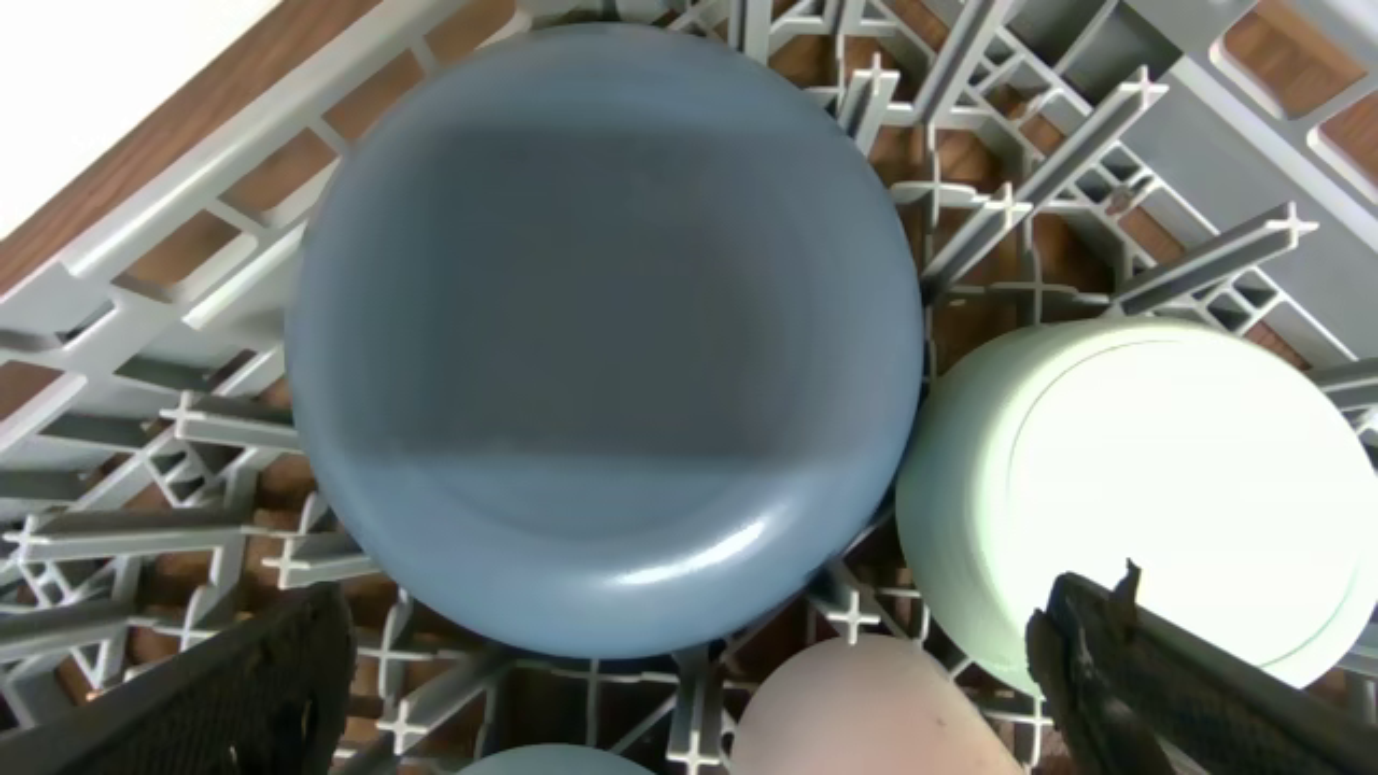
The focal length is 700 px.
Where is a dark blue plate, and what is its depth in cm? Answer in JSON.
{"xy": [606, 323], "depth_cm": 18.0}
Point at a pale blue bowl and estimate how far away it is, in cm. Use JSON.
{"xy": [1142, 496], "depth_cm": 17.3}
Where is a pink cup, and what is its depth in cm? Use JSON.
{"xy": [873, 711], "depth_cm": 18.0}
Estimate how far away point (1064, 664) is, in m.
0.083
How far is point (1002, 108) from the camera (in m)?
0.285
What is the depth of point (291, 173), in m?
0.224
